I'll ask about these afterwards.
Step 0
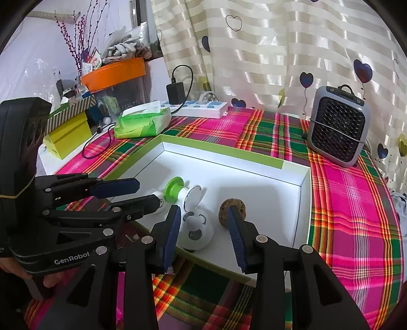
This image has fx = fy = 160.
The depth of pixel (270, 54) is 29.6 cm.
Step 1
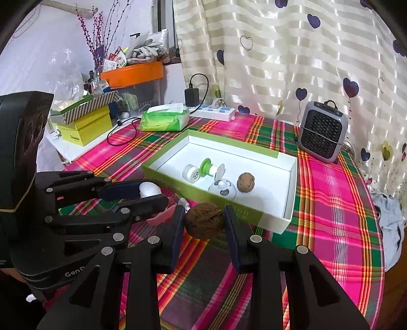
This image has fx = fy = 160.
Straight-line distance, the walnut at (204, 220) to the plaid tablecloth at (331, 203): 25.3 cm.
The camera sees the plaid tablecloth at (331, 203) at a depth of 20.7 cm.
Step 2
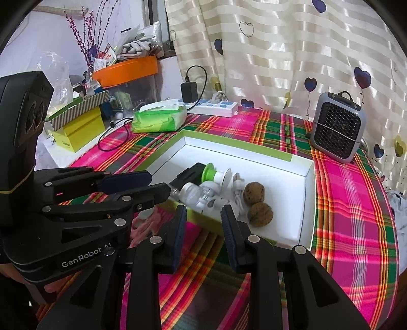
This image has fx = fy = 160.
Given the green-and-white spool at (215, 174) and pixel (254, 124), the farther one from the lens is pixel (254, 124).
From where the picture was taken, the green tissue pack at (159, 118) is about 36.7 cm away.
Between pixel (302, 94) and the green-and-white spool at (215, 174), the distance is 37.9 cm.
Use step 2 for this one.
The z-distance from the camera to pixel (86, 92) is 47.8 cm.
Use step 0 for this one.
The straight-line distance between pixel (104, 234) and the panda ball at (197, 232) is 8.1 cm.
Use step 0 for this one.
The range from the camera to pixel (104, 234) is 7.8 cm.
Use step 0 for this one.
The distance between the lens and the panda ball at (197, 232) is 13.4 cm.
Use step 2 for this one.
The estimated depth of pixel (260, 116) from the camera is 41.8 cm.
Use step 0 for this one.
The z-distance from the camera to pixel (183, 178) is 22.2 cm.
